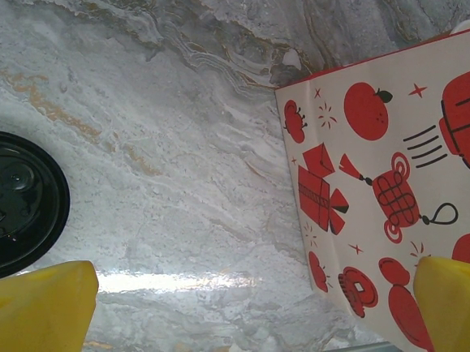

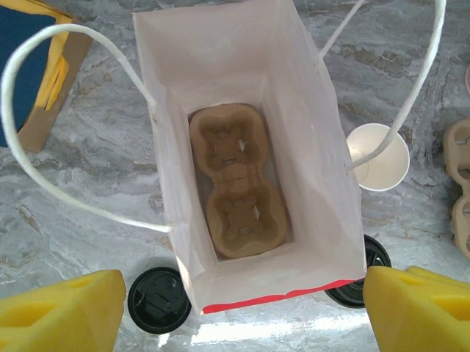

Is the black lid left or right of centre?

left

